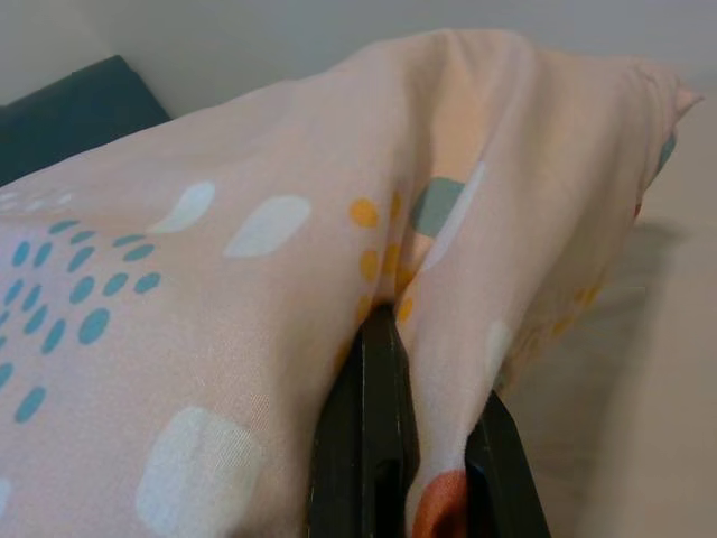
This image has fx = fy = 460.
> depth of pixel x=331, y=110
12.8 cm.
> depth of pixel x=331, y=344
7.8 cm.
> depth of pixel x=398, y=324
8.8 cm.
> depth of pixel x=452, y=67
13.5 cm.
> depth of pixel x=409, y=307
8.8 cm.
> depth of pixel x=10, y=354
9.7 cm.
